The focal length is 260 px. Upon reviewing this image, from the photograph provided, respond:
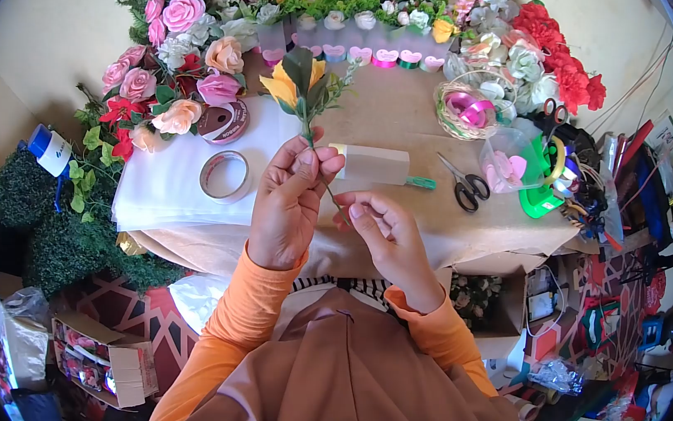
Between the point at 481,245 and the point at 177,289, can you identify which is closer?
the point at 481,245

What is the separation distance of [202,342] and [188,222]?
0.185 metres

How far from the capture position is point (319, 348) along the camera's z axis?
0.871ft

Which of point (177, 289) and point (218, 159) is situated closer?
point (218, 159)

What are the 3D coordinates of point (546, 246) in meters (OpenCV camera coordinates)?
(0.476, 0.087, 0.426)

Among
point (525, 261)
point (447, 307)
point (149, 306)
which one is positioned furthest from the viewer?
point (149, 306)

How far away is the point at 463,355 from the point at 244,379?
293 millimetres

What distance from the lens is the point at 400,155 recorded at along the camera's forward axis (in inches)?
13.70

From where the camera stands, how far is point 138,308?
30.87 inches

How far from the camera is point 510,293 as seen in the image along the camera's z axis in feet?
2.413

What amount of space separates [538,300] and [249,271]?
1.061m

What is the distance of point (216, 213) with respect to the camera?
1.174 ft

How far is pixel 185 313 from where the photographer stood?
62.5 centimetres

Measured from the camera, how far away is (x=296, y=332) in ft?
1.151

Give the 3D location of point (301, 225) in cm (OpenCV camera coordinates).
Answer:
(-3.5, 1.5, 25.1)

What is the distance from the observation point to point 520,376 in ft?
2.399

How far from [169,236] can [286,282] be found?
0.328m

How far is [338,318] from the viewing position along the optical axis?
1.069 feet

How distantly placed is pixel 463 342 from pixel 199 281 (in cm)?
71.0

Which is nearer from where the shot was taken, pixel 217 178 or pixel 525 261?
pixel 217 178

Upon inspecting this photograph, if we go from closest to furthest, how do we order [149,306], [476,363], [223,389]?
[223,389] → [476,363] → [149,306]

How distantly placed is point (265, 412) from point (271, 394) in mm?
30

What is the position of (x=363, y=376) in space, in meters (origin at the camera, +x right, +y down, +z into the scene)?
(0.030, 0.180, 0.233)
